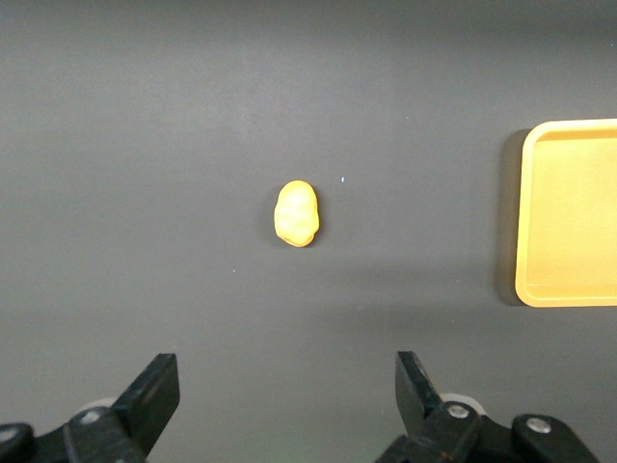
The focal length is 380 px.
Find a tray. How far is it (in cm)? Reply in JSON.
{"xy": [569, 226], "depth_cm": 54.3}
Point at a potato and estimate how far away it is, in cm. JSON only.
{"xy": [295, 212], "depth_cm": 51.3}
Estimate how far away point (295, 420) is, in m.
0.618
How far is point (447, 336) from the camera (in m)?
0.583
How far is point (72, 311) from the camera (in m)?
0.604
